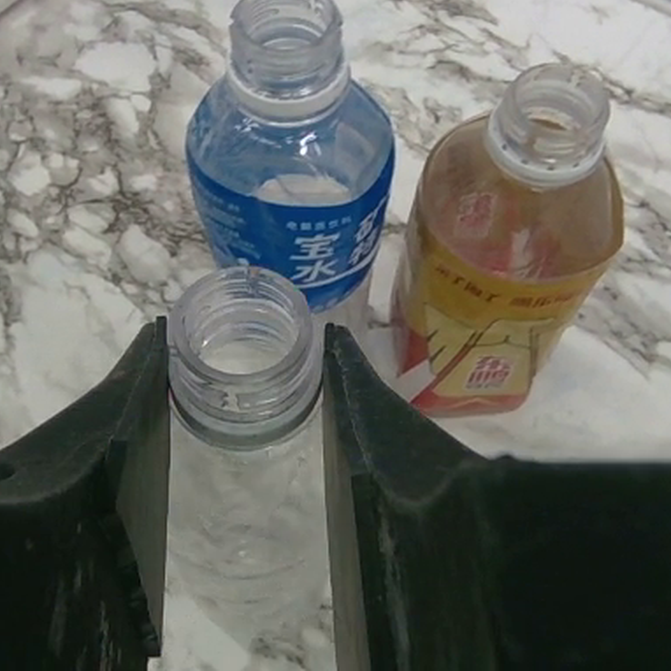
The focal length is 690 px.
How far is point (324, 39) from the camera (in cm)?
16.4
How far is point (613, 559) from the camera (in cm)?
3.1
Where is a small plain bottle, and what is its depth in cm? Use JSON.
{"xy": [241, 434], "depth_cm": 12.4}
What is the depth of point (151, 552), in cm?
11.1
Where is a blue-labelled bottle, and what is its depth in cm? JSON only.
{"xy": [288, 143], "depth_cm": 18.2}
